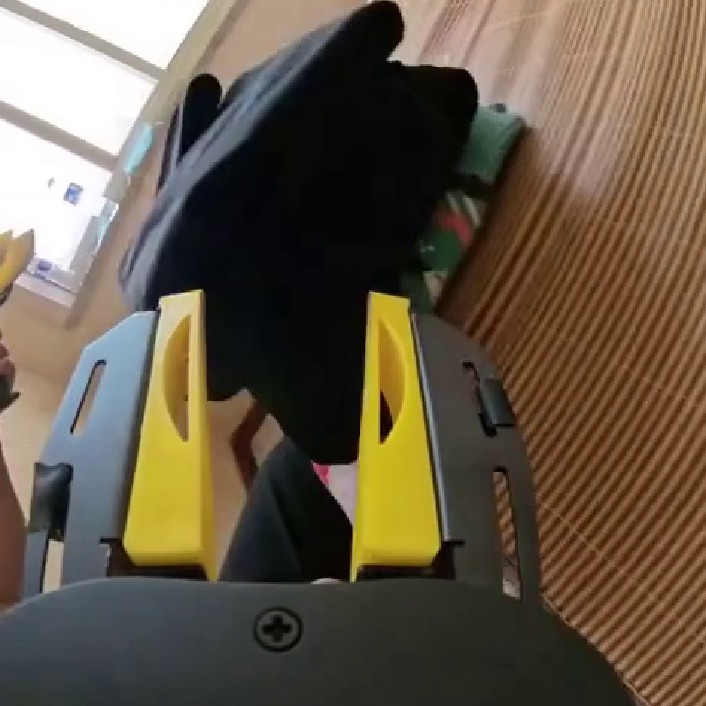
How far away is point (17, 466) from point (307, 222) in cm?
143.8

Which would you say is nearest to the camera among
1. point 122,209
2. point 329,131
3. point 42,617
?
point 42,617

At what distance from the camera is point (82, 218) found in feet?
4.798

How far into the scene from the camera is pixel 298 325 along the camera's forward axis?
0.398m

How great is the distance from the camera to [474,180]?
0.436 meters

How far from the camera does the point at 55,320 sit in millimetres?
1494

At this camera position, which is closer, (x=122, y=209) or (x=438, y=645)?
(x=438, y=645)

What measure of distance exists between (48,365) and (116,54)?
1420 mm

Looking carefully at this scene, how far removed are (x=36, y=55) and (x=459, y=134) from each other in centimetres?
189.5

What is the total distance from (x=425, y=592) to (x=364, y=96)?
1.329 feet

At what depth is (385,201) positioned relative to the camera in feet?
1.289

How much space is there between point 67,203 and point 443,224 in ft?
5.560

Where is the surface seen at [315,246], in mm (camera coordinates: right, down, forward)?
(-34, -99, 380)

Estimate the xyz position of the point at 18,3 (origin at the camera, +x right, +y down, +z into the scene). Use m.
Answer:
(-1.364, -1.481, 0.978)

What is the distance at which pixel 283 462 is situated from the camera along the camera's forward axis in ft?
2.077

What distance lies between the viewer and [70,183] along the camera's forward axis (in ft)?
4.572

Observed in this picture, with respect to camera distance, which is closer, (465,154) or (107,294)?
(465,154)

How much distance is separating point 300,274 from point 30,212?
171.9cm

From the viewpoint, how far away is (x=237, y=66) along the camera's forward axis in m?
1.379

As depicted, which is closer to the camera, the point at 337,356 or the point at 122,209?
the point at 337,356

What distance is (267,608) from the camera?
50 mm

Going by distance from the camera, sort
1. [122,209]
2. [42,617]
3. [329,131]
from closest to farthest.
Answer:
1. [42,617]
2. [329,131]
3. [122,209]

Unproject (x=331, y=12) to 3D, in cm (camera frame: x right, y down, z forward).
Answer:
(-3.3, -140.3, 138.2)
